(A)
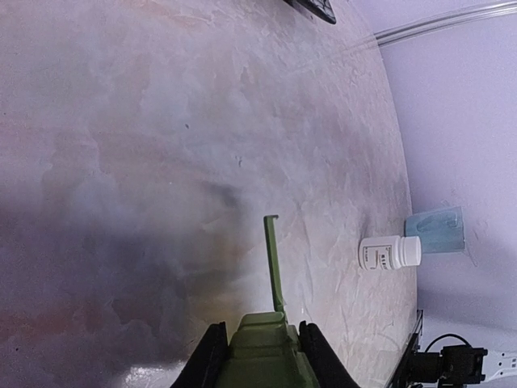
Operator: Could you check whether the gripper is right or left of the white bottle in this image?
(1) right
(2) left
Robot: 2
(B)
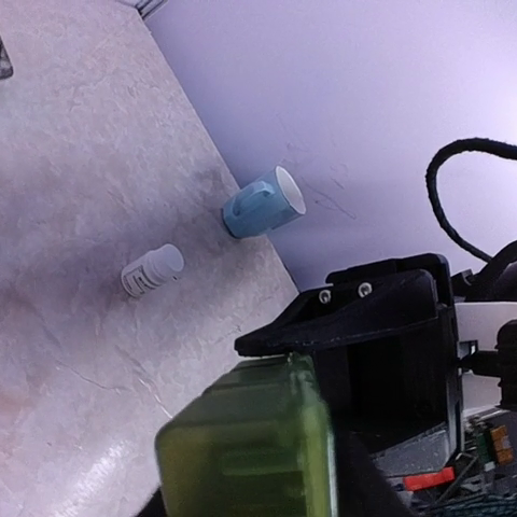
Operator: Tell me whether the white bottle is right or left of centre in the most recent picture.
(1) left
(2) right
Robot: 1
